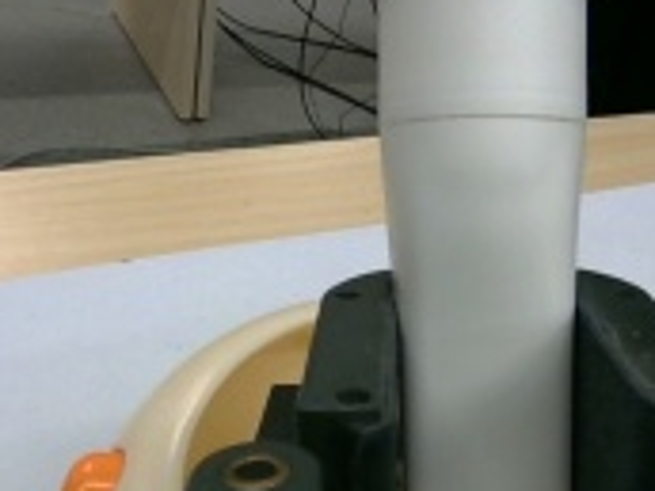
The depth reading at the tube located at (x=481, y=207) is 3.2 in.
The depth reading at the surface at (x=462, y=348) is 3.3 in.
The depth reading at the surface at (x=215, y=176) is 16.0 in.
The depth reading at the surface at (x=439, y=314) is 3.3 in.
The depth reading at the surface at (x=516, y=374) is 3.3 in.
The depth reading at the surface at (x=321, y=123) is 73.1 in.
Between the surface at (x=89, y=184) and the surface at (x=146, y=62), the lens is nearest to the surface at (x=89, y=184).
